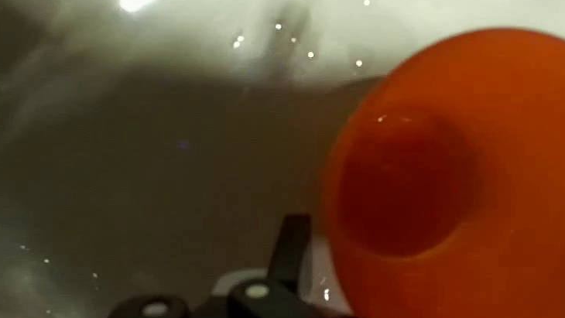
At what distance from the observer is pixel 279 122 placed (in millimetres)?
192

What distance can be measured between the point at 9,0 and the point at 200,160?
0.073 meters

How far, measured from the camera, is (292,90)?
19.2 cm

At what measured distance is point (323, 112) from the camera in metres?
0.193

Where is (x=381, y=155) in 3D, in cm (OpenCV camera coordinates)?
(3.3, -0.1, 18.6)

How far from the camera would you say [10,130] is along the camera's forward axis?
0.186 m

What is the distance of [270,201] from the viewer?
0.634 ft

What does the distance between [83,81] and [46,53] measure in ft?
0.044

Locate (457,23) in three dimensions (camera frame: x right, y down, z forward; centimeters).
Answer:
(6.1, -4.8, 19.6)

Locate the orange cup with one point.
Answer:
(505, 151)

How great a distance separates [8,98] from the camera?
0.186 meters

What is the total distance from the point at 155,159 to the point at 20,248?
0.162 feet

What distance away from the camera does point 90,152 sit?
18.8 centimetres

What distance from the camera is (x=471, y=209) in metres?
0.176

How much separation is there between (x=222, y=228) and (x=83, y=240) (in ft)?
0.142
